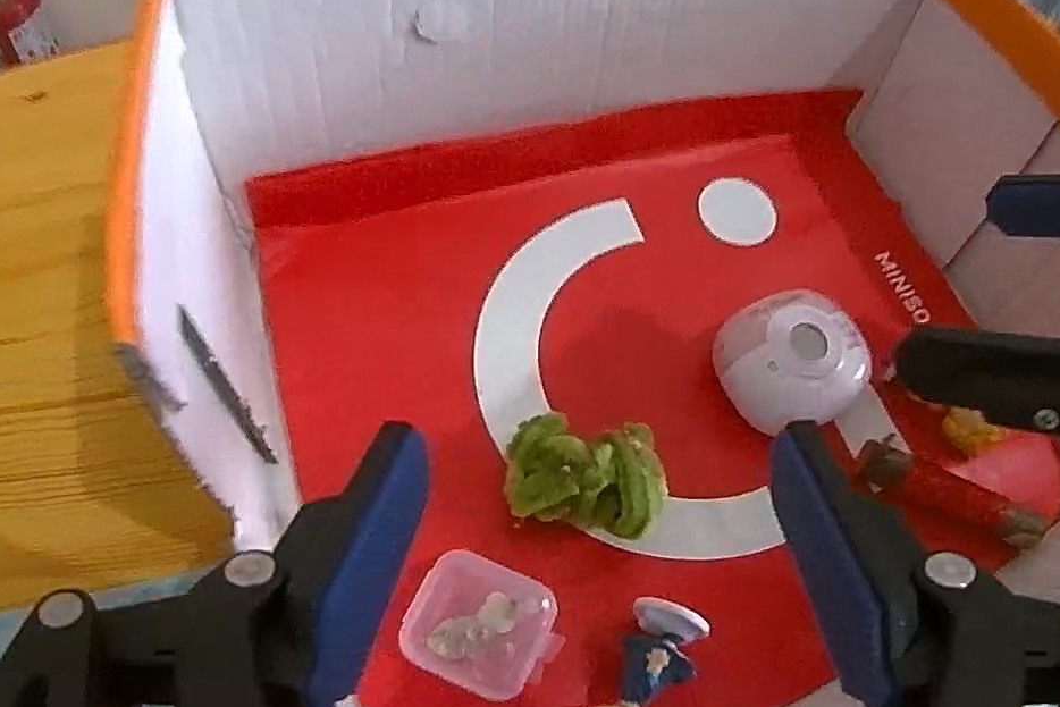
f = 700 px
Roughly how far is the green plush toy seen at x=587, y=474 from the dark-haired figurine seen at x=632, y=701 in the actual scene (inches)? 2in.
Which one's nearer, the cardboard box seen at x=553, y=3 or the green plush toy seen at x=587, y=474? The green plush toy.
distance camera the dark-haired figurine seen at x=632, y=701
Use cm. 14cm.
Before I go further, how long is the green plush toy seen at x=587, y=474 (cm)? 4cm.
